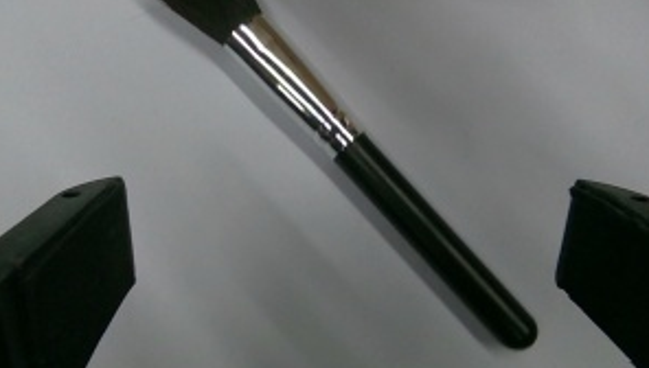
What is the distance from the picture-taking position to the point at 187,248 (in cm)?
13.7

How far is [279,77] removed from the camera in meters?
0.139

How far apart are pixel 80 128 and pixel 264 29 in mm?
62

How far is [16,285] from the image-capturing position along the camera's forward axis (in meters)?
0.058

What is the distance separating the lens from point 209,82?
14.3 cm

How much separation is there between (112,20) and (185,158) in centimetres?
4.9

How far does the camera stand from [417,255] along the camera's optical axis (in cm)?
14.0

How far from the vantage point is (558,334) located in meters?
0.142

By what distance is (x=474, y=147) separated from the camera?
146mm

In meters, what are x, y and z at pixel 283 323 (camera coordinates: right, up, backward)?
(-0.012, -0.040, -0.137)

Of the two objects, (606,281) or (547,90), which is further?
(547,90)

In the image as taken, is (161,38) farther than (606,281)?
Yes

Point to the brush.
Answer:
(329,132)

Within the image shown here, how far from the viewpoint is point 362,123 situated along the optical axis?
14.4 centimetres

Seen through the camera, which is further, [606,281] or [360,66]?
[360,66]

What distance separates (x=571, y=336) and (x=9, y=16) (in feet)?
0.636

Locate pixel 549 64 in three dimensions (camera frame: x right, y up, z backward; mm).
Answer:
(69, 37, -150)

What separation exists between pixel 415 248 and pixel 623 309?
5.9 centimetres
